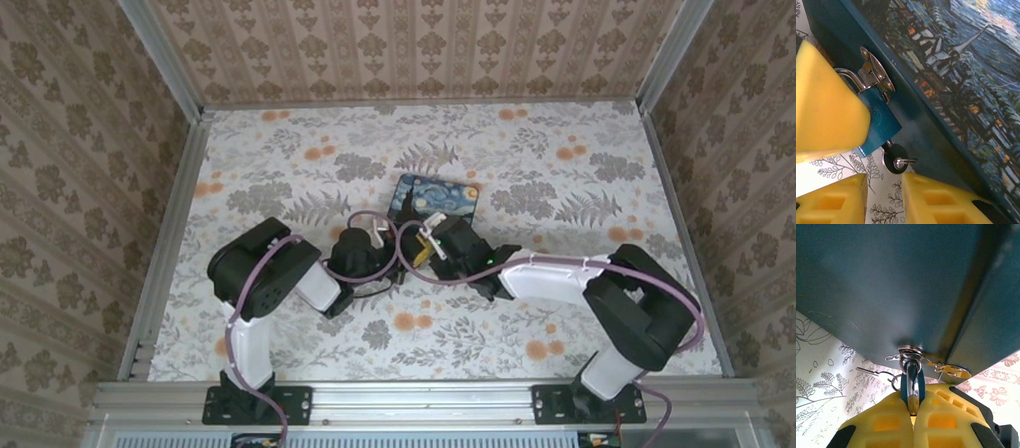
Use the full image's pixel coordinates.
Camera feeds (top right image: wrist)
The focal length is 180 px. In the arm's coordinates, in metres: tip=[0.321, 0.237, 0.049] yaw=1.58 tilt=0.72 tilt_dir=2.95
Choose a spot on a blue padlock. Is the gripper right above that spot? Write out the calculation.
Blue padlock: pixel (880, 125)
Going straight down, the gripper lands at: (876, 176)
Offset right in the image ~ -0.004 m
Offset up in the image ~ 0.027 m
Image right, in the arm's axes = (cos(yaw), sin(yaw)) = (cos(1.58), sin(1.58)) = (-0.009, 1.000)
Image up, in the arm's axes = (-sin(yaw), cos(yaw)) = (-1.000, -0.009)
Move = offset right * image right + offset up * image up = -0.004 * (-0.009, 1.000) + 0.027 * (-1.000, -0.009) = (-0.027, -0.004) m
New position = tip + move = (0.321, 0.237) + (-0.027, -0.004) = (0.294, 0.233) m
Distance to move = sqrt((-0.027)**2 + (-0.004)**2) = 0.027 m
Lined up (within 0.02 m)? 0.027 >= 0.02, so no
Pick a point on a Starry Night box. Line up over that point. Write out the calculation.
Starry Night box: pixel (974, 84)
Going straight down, the gripper lands at: (876, 176)
Offset right in the image ~ 0.027 m
Offset up in the image ~ 0.037 m
Image right, in the arm's axes = (cos(yaw), sin(yaw)) = (cos(1.58), sin(1.58)) = (-0.009, 1.000)
Image up, in the arm's axes = (-sin(yaw), cos(yaw)) = (-1.000, -0.009)
Move = offset right * image right + offset up * image up = 0.027 * (-0.009, 1.000) + 0.037 * (-1.000, -0.009) = (-0.037, 0.027) m
New position = tip + move = (0.321, 0.237) + (-0.037, 0.027) = (0.284, 0.264) m
Distance to move = sqrt((-0.037)**2 + 0.027**2) = 0.046 m
Lined up to begin with (within 0.02 m)? 0.046 >= 0.02, so no
